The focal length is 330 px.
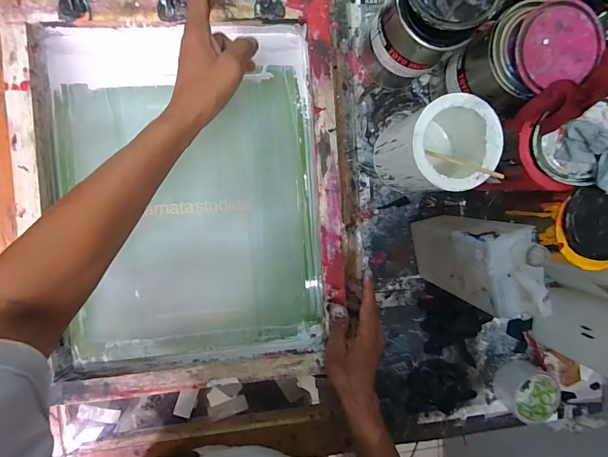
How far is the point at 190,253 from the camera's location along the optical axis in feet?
1.55

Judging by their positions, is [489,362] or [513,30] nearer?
[513,30]

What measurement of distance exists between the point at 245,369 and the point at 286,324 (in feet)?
0.27

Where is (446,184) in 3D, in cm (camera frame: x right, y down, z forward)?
(16.8, -5.2, 39.3)

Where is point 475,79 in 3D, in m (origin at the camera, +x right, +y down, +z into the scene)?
(0.218, -0.190, 0.424)

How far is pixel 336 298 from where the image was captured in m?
0.45

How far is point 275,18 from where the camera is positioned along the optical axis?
441mm

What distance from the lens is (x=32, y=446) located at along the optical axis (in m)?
0.22

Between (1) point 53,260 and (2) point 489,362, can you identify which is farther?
(2) point 489,362

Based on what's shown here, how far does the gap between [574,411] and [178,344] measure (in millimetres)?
702

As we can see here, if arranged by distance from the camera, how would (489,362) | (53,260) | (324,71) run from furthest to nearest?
(489,362)
(324,71)
(53,260)

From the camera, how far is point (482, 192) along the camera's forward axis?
0.55 metres

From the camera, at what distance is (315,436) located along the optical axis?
0.55 meters

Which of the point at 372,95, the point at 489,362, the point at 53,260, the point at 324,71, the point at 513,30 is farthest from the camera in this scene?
the point at 489,362

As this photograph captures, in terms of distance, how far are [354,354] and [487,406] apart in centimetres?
33.0

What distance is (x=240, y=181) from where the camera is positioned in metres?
0.48

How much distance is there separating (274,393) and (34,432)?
0.38 metres

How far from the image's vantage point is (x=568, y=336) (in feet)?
1.68

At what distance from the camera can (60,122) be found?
1.487ft

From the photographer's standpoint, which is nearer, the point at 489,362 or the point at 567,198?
the point at 567,198

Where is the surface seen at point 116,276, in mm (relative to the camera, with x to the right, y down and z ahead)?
(-254, 64, 450)

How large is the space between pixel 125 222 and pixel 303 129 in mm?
271

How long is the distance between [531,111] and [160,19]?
46.6 centimetres
